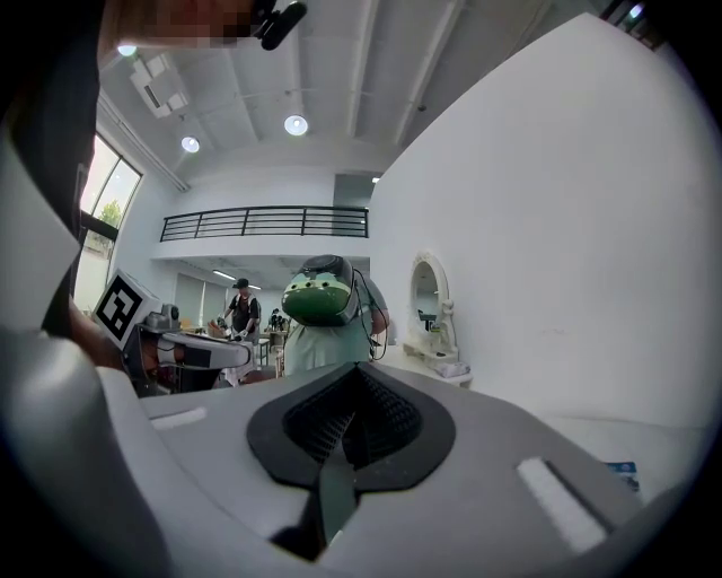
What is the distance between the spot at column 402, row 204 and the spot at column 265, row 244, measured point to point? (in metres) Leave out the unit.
3.16
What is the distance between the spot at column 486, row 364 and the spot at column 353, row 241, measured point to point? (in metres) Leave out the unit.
3.51
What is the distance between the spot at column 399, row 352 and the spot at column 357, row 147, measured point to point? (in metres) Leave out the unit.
5.59
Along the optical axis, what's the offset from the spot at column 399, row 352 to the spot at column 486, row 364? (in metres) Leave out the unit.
-0.74
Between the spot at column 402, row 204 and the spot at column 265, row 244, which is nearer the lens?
spot at column 402, row 204
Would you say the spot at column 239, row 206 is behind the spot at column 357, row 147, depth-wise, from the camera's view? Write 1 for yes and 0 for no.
0
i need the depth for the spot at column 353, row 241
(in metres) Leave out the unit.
3.82
